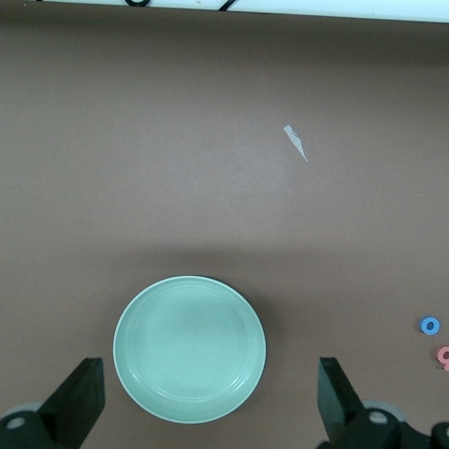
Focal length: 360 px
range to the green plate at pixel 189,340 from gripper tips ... 34 centimetres.
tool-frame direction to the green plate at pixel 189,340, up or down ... Down.
